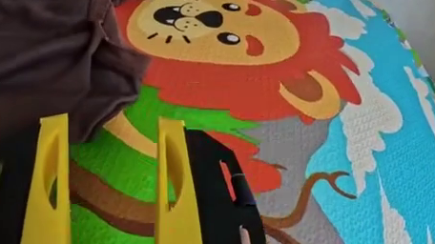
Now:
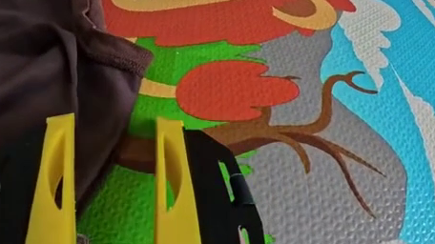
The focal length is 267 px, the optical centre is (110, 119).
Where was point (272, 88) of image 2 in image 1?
[257, 173]
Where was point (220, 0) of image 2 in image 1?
[232, 63]
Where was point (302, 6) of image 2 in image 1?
[310, 88]
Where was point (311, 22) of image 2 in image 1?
[314, 108]
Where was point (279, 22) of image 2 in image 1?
[282, 101]
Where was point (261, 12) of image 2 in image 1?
[268, 87]
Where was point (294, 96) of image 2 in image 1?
[275, 186]
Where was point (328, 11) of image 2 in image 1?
[333, 100]
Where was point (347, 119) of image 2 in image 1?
[318, 220]
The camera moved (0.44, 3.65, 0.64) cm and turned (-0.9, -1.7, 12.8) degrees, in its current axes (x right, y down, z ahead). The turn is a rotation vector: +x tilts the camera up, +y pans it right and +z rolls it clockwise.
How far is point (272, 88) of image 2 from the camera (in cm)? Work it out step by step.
Match in image 1: (257, 173)
Lens distortion: too large to triangulate
Depth by eye ~ 18.2 cm
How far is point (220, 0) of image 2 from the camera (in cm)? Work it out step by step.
Match in image 1: (232, 63)
Lens distortion: too large to triangulate
Depth by eye ~ 26.9 cm
